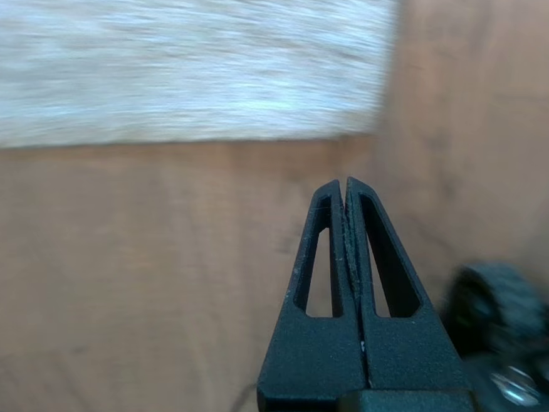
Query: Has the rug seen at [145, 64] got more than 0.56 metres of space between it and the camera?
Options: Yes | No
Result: No
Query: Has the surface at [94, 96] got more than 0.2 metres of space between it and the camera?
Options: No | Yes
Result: Yes
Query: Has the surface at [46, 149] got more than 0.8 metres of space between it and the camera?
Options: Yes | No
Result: No
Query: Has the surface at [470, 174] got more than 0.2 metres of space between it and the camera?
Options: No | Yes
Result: Yes
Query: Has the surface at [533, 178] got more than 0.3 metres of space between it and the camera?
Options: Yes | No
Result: Yes
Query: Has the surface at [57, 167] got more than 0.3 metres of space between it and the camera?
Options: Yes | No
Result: Yes
